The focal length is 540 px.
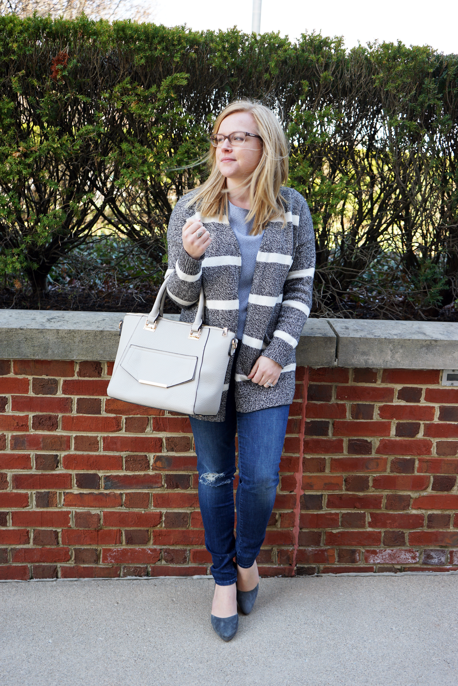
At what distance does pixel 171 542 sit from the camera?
2561 mm

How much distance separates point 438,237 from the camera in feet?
10.8

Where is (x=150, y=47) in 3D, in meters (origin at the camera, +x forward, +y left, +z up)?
(2.86, 0.42, 1.57)

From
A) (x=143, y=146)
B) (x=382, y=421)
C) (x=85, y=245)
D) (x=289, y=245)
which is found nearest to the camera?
(x=289, y=245)

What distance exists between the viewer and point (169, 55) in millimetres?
2887

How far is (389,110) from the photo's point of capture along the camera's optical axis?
9.89ft

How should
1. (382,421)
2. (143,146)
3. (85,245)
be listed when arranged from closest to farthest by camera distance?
(382,421)
(143,146)
(85,245)

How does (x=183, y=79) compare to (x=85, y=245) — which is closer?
(x=183, y=79)

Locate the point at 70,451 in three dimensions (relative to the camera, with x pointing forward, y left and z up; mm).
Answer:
(2451, 726, -496)

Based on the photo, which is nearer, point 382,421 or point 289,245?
point 289,245

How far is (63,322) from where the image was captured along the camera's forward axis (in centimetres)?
234

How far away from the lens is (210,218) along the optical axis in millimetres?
1979

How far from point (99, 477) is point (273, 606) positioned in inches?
38.3

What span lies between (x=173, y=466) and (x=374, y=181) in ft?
6.63

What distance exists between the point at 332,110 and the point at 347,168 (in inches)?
13.8

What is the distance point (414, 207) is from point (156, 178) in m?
1.54

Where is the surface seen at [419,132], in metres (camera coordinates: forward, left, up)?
(3.06, -1.09, 1.20)

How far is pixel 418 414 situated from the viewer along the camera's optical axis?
98.9 inches

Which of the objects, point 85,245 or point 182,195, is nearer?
point 182,195

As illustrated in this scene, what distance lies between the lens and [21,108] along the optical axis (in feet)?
9.51

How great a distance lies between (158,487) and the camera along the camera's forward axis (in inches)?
98.9

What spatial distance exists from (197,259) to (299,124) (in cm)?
157

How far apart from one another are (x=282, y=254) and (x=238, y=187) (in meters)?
0.32
